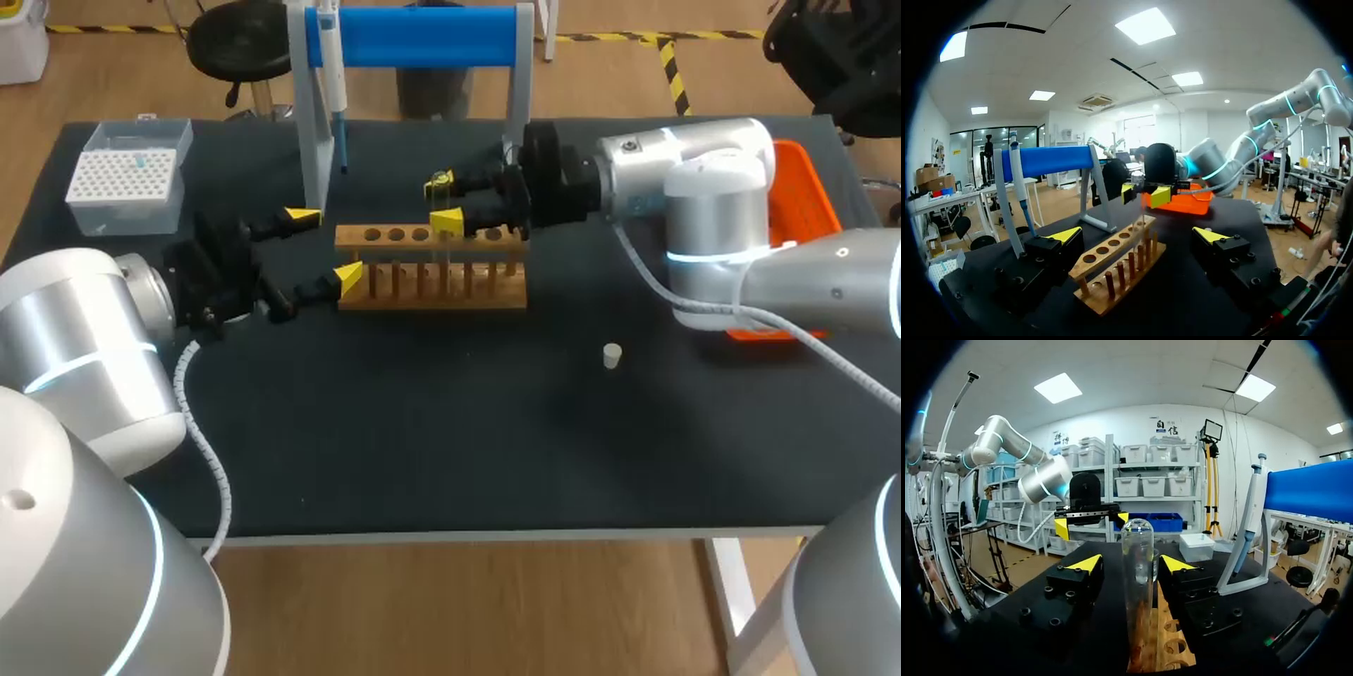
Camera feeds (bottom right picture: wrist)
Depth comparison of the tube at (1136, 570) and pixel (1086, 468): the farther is pixel (1086, 468).
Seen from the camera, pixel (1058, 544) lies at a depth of two hundred seven centimetres.
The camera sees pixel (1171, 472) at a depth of two hundred thirteen centimetres.
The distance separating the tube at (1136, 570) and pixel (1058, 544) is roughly two hundred thirty-nine centimetres.
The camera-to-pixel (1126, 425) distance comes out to two hundred thirty centimetres.
